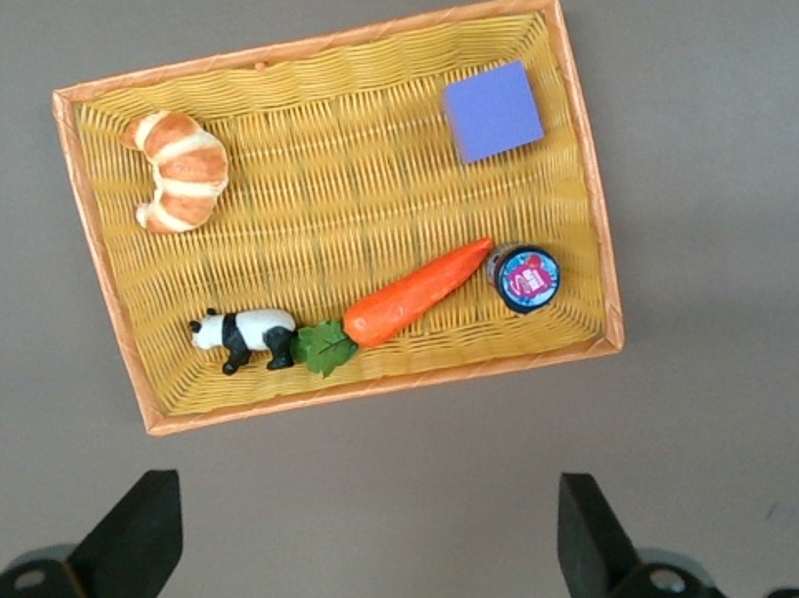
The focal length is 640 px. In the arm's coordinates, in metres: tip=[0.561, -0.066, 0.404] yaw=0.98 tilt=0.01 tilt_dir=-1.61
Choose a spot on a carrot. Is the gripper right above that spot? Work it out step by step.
Carrot: at (380, 315)
Where the gripper would land: (402, 302)
Error right in the picture: about -0.018 m
Error up in the picture: about -0.011 m
Picture right, in the arm's axes = (cos(yaw), sin(yaw)) = (cos(0.98), sin(0.98)) = (0.557, 0.830)
Picture up, in the arm's axes = (-sin(yaw), cos(yaw)) = (-0.830, 0.557)
Move = error right * picture right + error up * picture up = -0.018 * (0.557, 0.830) + (-0.011) * (-0.830, 0.557) = (-0.001, -0.021) m
Goal = tip + move = (0.561, -0.066) + (-0.001, -0.021) = (0.560, -0.087) m
Distance to move = sqrt((-0.001)^2 + (-0.021)^2) = 0.021 m
Lined up (within 0.02 m)? 0.021 >= 0.02, so no
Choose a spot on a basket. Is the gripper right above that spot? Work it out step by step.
Basket: at (350, 191)
Where the gripper would land: (402, 302)
Error right in the picture: about -0.044 m
Error up in the picture: about 0.092 m
Picture right, in the arm's axes = (cos(yaw), sin(yaw)) = (cos(0.98), sin(0.98)) = (0.557, 0.830)
Picture up, in the arm's axes = (-sin(yaw), cos(yaw)) = (-0.830, 0.557)
Move = error right * picture right + error up * picture up = -0.044 * (0.557, 0.830) + 0.092 * (-0.830, 0.557) = (-0.101, 0.015) m
Goal = tip + move = (0.561, -0.066) + (-0.101, 0.015) = (0.460, -0.051) m
Distance to move = sqrt((-0.101)^2 + 0.015^2) = 0.102 m
Lined up (within 0.02 m)? 0.102 >= 0.02, so no
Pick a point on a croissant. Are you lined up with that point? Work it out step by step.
Croissant: at (189, 158)
Where the gripper would land: (402, 302)
Error right in the picture: about -0.165 m
Error up in the picture: about 0.120 m
Picture right, in the arm's axes = (cos(yaw), sin(yaw)) = (cos(0.98), sin(0.98)) = (0.557, 0.830)
Picture up, in the arm's axes = (-sin(yaw), cos(yaw)) = (-0.830, 0.557)
Move = error right * picture right + error up * picture up = -0.165 * (0.557, 0.830) + 0.120 * (-0.830, 0.557) = (-0.192, -0.070) m
Goal = tip + move = (0.561, -0.066) + (-0.192, -0.070) = (0.369, -0.136) m
Distance to move = sqrt((-0.192)^2 + (-0.070)^2) = 0.204 m
Lined up (within 0.02 m)? 0.204 >= 0.02, so no
